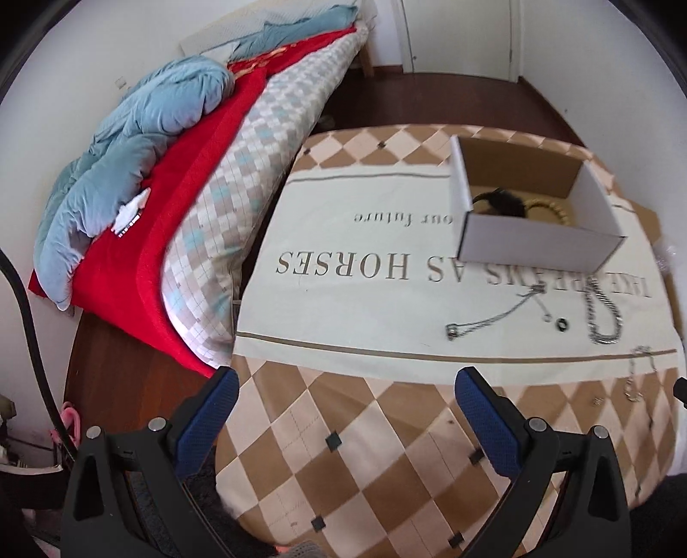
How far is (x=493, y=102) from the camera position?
111.8 centimetres

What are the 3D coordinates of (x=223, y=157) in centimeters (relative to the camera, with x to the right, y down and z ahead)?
(-22.4, -24.5, 40.1)

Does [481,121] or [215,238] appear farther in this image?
[481,121]

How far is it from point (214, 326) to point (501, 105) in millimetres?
1804

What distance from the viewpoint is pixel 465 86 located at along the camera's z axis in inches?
49.82

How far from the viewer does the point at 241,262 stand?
0.38 m

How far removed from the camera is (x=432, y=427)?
18.4 centimetres

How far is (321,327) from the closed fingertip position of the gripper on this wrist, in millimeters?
116

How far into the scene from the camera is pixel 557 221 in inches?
9.21

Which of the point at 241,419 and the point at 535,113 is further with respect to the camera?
the point at 535,113

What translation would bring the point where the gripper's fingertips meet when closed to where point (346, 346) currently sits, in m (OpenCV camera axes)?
(0.001, 0.015, 0.101)

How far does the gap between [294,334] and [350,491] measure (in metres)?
0.15

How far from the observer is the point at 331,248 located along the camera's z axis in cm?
28.4

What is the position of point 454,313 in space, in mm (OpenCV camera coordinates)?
(98, 21, 223)

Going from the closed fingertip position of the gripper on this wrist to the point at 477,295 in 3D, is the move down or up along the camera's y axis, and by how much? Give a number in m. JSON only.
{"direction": "up", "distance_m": 0.030}

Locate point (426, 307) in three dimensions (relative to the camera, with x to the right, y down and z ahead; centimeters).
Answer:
(7.3, 1.5, 23.1)

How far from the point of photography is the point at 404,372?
8.26 inches

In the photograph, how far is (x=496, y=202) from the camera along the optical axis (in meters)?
0.24

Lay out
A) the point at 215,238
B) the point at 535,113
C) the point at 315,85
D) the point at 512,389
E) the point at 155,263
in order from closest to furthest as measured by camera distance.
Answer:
the point at 512,389
the point at 155,263
the point at 215,238
the point at 315,85
the point at 535,113

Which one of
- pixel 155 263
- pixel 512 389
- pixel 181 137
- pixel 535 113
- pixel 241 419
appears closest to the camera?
pixel 512 389

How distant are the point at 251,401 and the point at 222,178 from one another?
13.62 inches

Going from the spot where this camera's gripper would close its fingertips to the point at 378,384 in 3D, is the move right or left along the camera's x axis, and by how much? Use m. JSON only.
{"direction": "right", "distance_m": 0.028}

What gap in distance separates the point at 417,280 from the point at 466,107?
1.50m

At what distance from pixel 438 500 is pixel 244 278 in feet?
1.31

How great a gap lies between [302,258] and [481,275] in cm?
18.9

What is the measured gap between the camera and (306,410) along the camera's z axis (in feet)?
0.70

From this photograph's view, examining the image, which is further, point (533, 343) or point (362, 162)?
point (362, 162)
